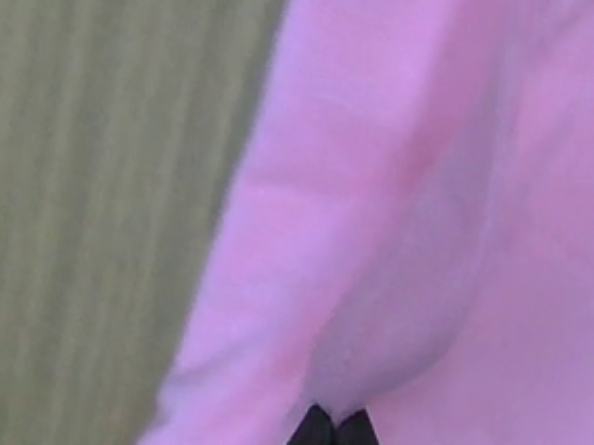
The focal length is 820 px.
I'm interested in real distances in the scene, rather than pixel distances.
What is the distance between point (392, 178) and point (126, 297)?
80 mm

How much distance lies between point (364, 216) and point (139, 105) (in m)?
0.06

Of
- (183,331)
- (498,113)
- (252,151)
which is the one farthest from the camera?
(183,331)

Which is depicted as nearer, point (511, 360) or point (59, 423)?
point (511, 360)

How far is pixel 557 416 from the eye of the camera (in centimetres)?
18.7

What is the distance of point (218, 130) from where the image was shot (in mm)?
205

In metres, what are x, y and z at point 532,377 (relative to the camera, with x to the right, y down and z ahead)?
(0.056, 0.036, 0.188)

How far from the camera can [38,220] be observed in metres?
0.22

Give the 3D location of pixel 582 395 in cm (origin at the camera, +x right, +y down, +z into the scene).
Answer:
(6.7, 4.1, 18.4)

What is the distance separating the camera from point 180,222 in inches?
8.37

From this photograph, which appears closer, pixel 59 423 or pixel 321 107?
pixel 321 107

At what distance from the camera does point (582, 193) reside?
177 mm

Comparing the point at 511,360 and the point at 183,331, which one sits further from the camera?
the point at 183,331

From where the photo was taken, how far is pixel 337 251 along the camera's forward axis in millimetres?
198

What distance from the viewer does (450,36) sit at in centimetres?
18.1

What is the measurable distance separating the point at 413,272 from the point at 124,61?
87mm

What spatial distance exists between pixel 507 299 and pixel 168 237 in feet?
0.29

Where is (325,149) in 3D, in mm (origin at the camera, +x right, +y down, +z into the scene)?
(7, -17, 193)

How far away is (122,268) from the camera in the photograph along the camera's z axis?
0.22 metres

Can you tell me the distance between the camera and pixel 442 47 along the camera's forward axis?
0.18m

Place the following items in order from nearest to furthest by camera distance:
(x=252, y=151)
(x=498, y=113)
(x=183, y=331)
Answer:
(x=498, y=113) → (x=252, y=151) → (x=183, y=331)

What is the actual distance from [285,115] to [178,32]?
3.3 centimetres

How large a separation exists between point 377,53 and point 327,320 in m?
0.06
